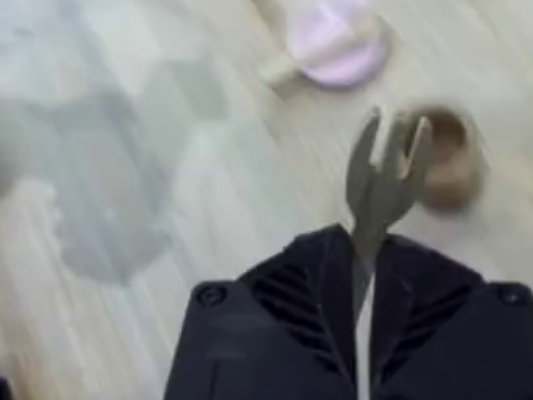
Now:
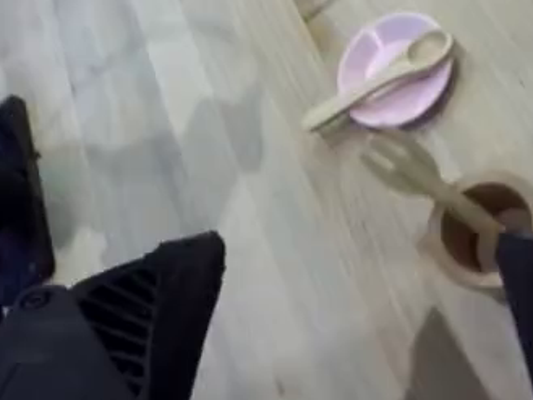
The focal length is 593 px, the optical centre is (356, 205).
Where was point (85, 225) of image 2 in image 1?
[26, 175]
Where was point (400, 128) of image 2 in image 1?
[348, 86]
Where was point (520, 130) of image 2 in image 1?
[438, 87]
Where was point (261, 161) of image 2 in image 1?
[218, 112]
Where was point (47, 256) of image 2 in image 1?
out of view
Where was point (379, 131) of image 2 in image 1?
[327, 89]
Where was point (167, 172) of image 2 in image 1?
[119, 124]
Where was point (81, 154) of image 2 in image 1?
[18, 109]
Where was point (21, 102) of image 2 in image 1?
out of view
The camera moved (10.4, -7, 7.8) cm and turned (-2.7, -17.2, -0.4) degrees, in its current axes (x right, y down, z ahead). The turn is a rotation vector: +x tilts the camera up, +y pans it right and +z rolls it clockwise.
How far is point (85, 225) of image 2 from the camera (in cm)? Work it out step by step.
Same point in image 1: (26, 175)
Lens distortion: small
Corrected for the turn = (26, 175) rotated by (2.7, 17.2, 0.4) degrees = (231, 150)
Disparity in x = 231 - 85 = 146 px
Pixels from centre = 231 - 356 = -125 px
Depth = (focal length * move right - pixels from centre * move ahead) / disparity = (593 * 10.4 - (-125) * 7.8) / 146 = (6167.2 - (-975)) / 146 = 7142.2 / 146 = 48.9 cm
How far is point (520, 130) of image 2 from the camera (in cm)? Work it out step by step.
Same point in image 1: (438, 87)
Lens distortion: small
Corrected for the turn = (438, 87) rotated by (2.7, 17.2, 0.4) degrees = (637, 46)
Disparity in x = 637 - 520 = 117 px
Pixels from centre = 637 - 356 = 281 px
Depth = (focal length * move right - pixels from centre * move ahead) / disparity = (593 * 10.4 - 281 * 7.8) / 117 = (6167.2 - 2191.8) / 117 = 3975.4 / 117 = 34.0 cm
